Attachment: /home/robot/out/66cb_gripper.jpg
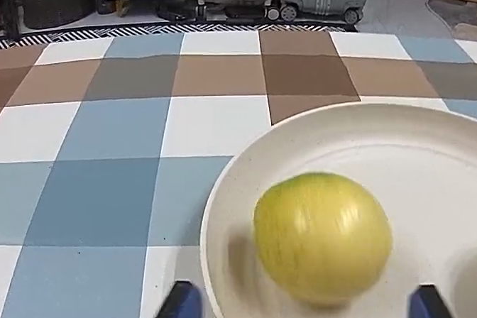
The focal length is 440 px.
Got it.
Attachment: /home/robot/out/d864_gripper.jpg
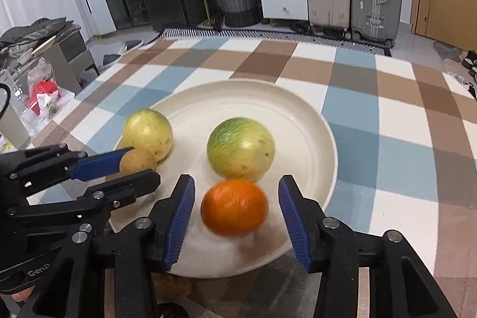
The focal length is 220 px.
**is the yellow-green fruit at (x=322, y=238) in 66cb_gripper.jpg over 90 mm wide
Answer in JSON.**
{"answer": false}

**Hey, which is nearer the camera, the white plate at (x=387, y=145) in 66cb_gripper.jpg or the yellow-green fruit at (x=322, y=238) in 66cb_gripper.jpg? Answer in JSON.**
{"answer": "yellow-green fruit"}

